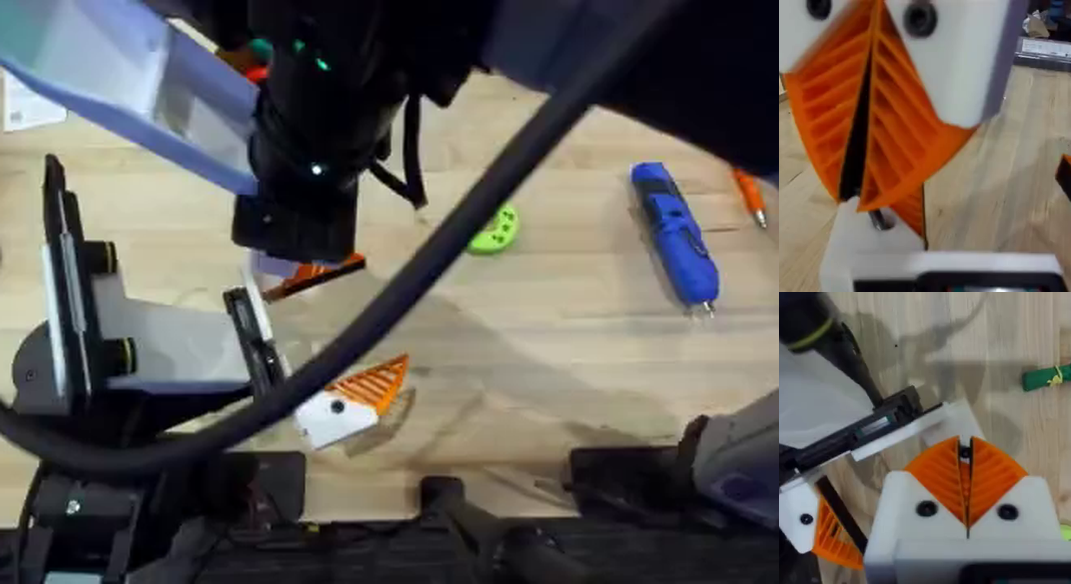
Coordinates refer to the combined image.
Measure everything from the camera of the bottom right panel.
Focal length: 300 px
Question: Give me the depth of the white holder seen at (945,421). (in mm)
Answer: 204 millimeters or so.

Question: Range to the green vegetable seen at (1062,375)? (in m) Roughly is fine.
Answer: Depth: 0.35 meters.

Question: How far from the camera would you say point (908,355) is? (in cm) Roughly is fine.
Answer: It's 38 centimeters away.

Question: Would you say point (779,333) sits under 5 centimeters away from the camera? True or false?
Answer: false

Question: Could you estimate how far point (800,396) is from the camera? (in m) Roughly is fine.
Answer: Its depth is about 0.16 meters.

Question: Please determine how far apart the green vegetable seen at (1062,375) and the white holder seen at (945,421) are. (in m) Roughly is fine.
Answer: Just about 0.22 meters.

